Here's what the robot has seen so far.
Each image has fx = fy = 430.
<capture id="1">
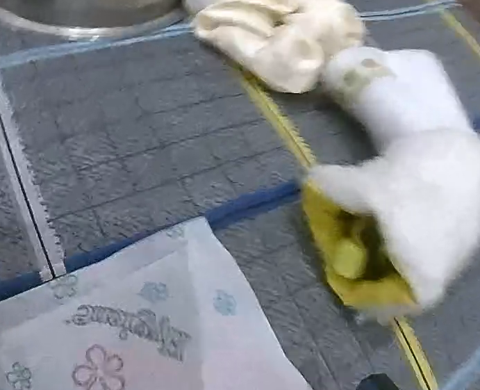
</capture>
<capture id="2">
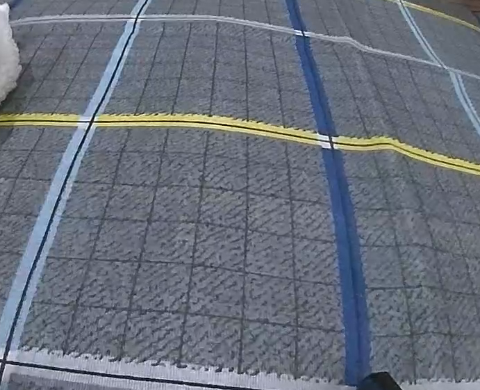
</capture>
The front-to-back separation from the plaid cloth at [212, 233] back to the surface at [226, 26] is 0.113 m.
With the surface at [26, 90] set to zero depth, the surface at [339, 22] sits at 0.091 m.
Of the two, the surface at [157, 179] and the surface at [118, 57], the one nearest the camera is the surface at [157, 179].
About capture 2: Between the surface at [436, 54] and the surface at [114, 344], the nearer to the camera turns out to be the surface at [114, 344].
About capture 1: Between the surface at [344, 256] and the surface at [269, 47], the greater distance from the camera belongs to the surface at [269, 47].
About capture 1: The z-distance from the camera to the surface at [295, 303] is 0.144 m.
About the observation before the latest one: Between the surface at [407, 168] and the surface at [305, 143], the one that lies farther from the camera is the surface at [305, 143].
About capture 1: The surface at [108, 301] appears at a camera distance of 0.123 m.
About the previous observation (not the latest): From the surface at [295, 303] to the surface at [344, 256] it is 0.023 m.
